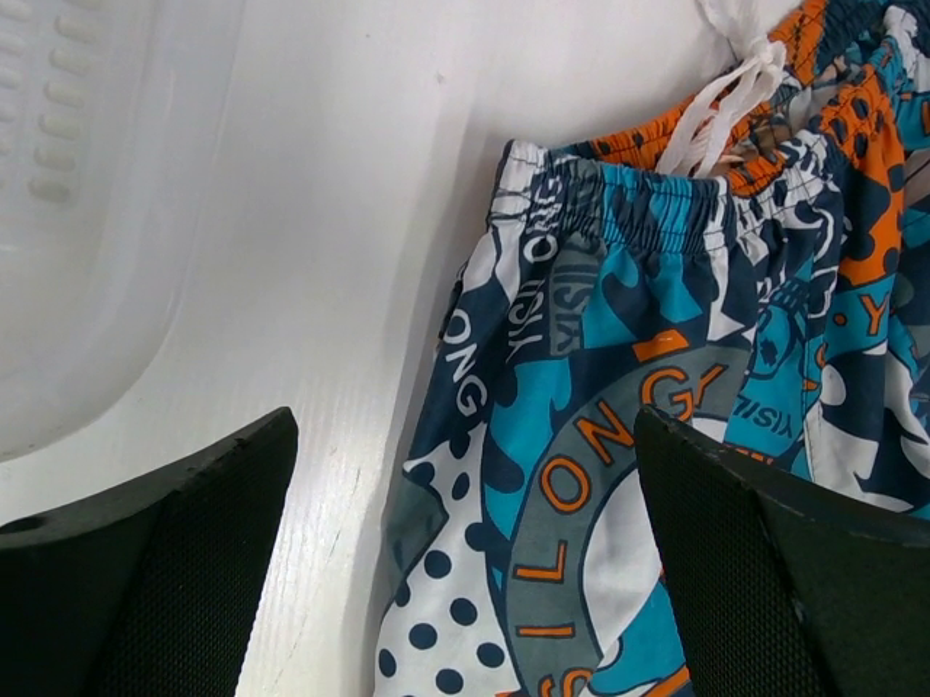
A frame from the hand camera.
The arm's lateral step to align the jaws with the cloth at [750, 301] is 9.2 centimeters to the right.
The horizontal offset in the image from the tool tip to the white drawstring is 7.7 centimeters to the right.
Along where the gripper points, the separation between its tips and the white drawstring is 8.9 centimeters.
The forward distance from the fingertips along the approach axis to the cloth at [750, 301] is 4.6 centimeters.
